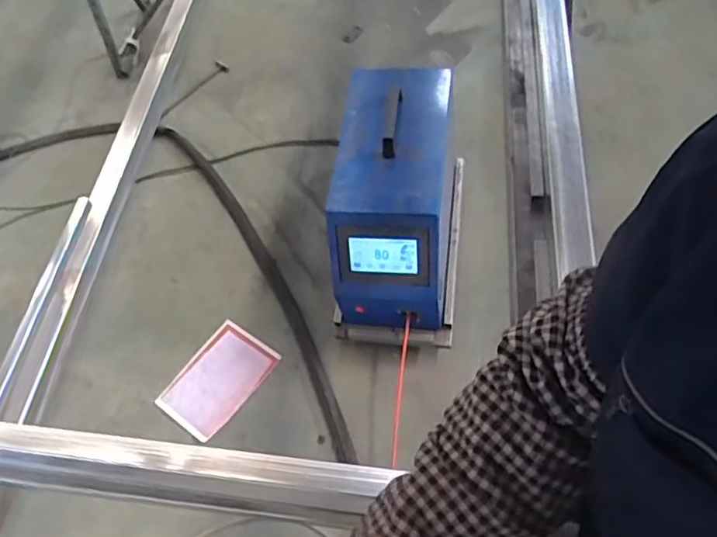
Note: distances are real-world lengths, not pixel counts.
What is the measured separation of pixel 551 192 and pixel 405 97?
0.84 meters

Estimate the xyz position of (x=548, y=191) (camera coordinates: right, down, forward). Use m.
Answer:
(0.228, -0.093, 0.727)

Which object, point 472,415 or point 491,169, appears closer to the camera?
point 472,415

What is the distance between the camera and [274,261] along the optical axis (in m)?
1.79

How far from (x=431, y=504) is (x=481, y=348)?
45.44 inches

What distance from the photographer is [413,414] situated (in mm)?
1462

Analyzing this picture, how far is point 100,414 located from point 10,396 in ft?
2.52

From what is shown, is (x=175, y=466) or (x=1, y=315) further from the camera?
(x=1, y=315)

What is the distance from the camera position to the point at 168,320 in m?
1.67

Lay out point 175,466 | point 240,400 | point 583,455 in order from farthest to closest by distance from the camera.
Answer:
point 240,400
point 175,466
point 583,455

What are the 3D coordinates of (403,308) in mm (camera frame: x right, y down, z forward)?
(107, 95, 1443)

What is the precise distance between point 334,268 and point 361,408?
14.27 inches

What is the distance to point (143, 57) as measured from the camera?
91.92 inches

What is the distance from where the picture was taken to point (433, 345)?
1.51 metres

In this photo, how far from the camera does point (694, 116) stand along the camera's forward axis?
1.74 m

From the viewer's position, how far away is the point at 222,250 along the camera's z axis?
5.694ft

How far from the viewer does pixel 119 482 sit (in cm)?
59.0

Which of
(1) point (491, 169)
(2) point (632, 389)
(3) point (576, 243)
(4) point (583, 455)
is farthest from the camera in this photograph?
(1) point (491, 169)

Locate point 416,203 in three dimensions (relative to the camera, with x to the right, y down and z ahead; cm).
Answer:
(12.4, -13.9, 129.8)

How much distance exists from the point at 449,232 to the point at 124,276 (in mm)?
923

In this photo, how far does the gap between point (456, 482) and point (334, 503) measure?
0.512ft

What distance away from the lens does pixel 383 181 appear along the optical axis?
52.51 inches

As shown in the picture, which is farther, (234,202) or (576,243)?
(234,202)
